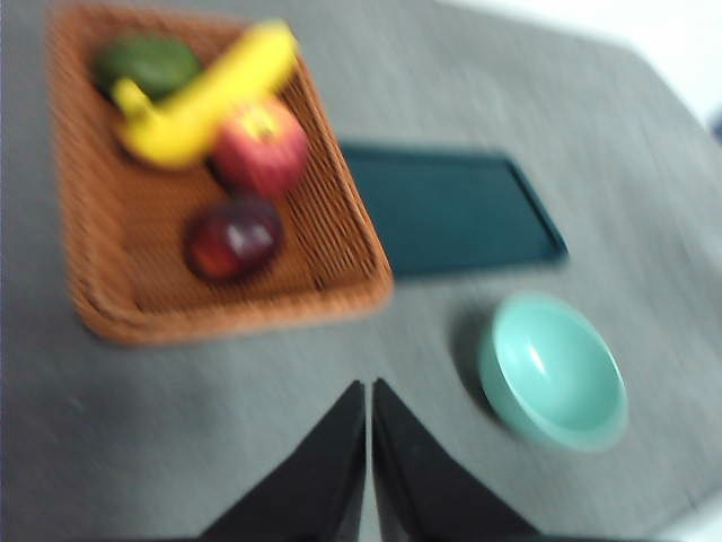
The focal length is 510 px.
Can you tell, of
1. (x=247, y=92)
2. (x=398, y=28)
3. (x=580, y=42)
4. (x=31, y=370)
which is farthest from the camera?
(x=580, y=42)

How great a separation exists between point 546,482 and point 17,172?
0.45 m

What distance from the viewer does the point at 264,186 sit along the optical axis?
0.38 m

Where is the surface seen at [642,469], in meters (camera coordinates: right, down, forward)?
(0.238, 0.172, 0.449)

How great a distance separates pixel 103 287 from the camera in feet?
0.92

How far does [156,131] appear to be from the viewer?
34.1cm

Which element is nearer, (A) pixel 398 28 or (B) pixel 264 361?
(B) pixel 264 361

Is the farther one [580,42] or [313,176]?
[580,42]

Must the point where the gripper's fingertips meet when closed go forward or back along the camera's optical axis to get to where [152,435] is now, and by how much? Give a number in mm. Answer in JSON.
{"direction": "forward", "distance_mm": 180}

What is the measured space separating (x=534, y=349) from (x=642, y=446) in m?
0.13

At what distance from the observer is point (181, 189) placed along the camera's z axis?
394 millimetres

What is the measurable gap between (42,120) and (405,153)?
32.8 centimetres

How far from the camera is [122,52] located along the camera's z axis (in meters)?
0.38

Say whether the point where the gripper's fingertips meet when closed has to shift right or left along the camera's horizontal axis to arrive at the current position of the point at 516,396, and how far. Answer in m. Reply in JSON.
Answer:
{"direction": "right", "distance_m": 0.106}

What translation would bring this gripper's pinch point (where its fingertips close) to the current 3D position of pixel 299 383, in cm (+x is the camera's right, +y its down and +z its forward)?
(-5.0, 4.8, 23.5)

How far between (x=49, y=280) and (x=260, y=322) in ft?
0.47

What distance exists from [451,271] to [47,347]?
0.32 m

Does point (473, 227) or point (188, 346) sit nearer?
point (188, 346)

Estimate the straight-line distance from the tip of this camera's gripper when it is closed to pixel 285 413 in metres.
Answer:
0.24

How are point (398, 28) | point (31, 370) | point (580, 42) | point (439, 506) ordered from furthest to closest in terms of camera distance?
point (580, 42)
point (398, 28)
point (31, 370)
point (439, 506)

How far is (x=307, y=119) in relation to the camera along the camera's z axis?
1.418 feet

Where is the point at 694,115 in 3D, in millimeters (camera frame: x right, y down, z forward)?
(623, -300, 987)

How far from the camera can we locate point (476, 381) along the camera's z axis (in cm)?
42.7

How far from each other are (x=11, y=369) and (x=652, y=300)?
1.993ft

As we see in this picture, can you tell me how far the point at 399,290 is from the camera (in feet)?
1.46

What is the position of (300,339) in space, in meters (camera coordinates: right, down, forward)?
(-0.051, 0.050, 0.377)

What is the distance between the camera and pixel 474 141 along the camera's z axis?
61.9 centimetres
